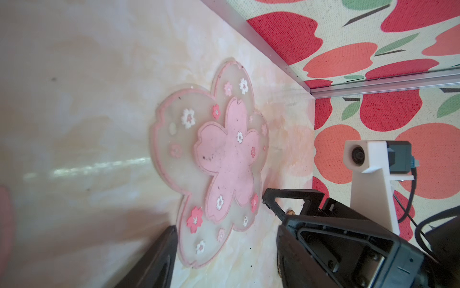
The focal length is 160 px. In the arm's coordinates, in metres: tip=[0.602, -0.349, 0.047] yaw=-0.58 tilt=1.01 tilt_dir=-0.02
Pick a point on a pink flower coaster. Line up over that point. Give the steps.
Pink flower coaster: pixel (209, 153)
Going straight down, the gripper lands at: (192, 220)
Offset right in the image ≈ 0.015 m
Offset up in the image ≈ 0.042 m
Image right, in the arm's axes = (cos(yaw), sin(yaw)) = (cos(-0.58), sin(-0.58)) = (0.836, -0.548)
Image up, in the arm's axes = (-sin(yaw), cos(yaw)) = (0.548, 0.836)
Move = offset right × image right + offset up × image up = 0.015 × (0.836, -0.548) + 0.042 × (0.548, 0.836) = (0.036, 0.027) m
New position = tip + move = (0.602, -0.349) + (0.036, 0.027) = (0.638, -0.322) m
Distance to move = √(0.036² + 0.027²) = 0.045 m
Already lined up (within 0.02 m)? 0.045 ≥ 0.02, so no
